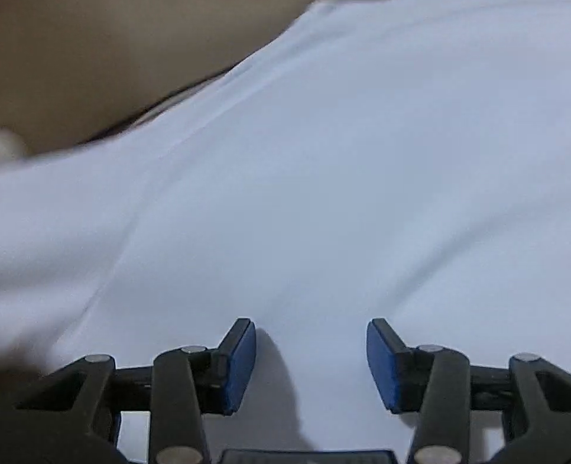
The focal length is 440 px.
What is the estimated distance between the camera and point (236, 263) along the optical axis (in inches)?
6.65

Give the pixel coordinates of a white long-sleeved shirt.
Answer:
[419, 158]

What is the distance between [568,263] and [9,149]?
383 millimetres

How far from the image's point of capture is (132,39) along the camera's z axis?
0.338m

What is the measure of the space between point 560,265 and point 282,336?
0.324 ft

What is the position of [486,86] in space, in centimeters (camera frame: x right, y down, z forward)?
(9.0, -6.6, 17.7)

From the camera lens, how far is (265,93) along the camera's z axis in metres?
0.221

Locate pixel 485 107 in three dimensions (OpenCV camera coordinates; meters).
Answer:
(0.086, -0.054, 0.171)

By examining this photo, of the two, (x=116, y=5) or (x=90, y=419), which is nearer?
(x=90, y=419)

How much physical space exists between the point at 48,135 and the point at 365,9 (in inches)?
12.55

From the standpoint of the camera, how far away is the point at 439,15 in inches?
8.68

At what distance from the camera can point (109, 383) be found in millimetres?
87

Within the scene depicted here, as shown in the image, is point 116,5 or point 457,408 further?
point 116,5

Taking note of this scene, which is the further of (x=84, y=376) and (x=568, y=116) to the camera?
(x=568, y=116)

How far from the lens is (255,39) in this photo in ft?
1.142

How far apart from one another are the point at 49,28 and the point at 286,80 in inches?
9.70

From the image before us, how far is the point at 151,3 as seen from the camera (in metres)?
0.316

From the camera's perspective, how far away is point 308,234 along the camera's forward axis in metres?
0.165
